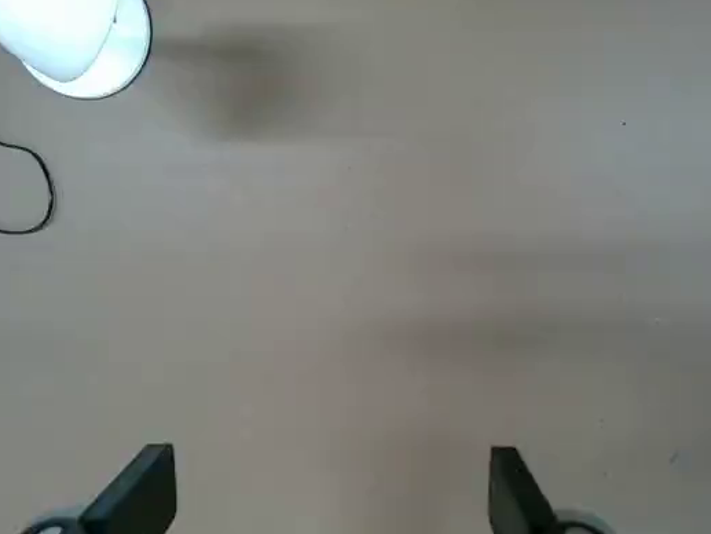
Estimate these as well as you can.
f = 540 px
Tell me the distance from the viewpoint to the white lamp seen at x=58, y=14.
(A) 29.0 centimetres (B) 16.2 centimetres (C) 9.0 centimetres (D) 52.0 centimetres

A

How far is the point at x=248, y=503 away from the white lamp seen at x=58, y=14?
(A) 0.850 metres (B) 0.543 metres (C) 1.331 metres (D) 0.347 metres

B

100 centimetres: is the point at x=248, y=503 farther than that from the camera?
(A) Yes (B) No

B

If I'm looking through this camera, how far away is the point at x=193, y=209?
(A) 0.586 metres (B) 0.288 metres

A

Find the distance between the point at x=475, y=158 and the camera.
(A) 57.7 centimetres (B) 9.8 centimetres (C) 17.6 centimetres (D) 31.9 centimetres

A

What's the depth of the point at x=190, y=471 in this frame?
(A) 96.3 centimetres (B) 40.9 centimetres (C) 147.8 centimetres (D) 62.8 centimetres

D

